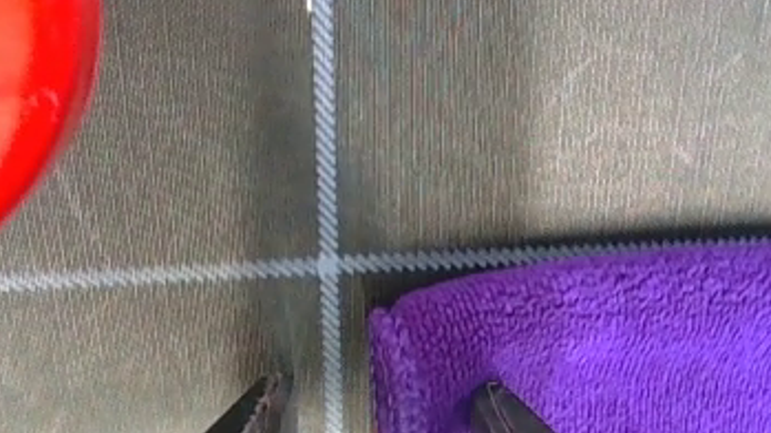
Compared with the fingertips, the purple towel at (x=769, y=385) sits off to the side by 70 mm right.
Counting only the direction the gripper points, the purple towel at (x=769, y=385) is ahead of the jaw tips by 6 mm.
